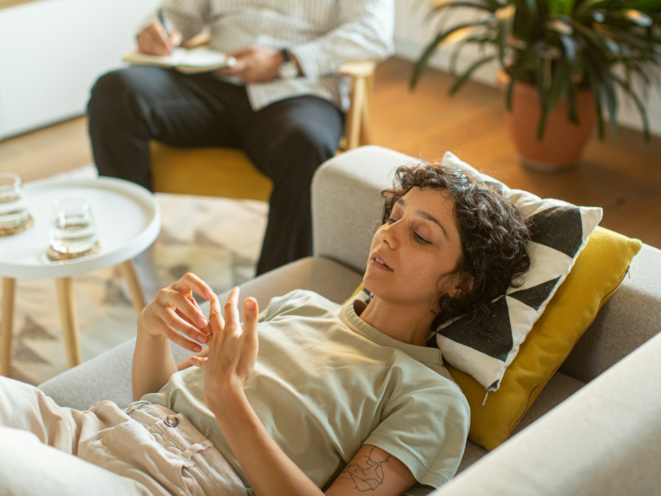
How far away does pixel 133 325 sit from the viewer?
205 cm

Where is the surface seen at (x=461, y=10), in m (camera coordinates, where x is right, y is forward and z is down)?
(0.76, 3.88, -1.38)

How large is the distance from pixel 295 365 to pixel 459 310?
1.03 ft

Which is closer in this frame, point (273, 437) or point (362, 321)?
point (273, 437)

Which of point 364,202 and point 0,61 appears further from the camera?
point 0,61

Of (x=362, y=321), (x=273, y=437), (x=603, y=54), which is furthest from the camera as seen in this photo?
(x=603, y=54)

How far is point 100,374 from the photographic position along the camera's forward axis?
1.29 m

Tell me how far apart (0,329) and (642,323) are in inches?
60.1

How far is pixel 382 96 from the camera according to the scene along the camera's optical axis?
373 centimetres

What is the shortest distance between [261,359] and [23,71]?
2.51 m

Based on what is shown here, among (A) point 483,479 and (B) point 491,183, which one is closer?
(A) point 483,479

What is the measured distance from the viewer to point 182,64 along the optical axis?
6.81 ft

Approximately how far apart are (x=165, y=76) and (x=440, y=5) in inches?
48.1

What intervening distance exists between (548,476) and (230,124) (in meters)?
1.74

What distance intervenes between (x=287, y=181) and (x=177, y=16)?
0.89 meters

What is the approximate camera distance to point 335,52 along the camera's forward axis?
220cm

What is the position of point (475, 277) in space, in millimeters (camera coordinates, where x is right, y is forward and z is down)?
(252, 1155, 51)

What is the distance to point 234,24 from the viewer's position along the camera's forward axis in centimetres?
238

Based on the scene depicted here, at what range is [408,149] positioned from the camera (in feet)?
10.4

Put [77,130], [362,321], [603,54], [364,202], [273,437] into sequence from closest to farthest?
[273,437] → [362,321] → [364,202] → [603,54] → [77,130]

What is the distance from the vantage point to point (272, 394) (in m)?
1.05

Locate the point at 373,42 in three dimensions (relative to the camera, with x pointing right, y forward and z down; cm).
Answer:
(15, 225, -70)

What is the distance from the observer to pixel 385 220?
4.39 feet
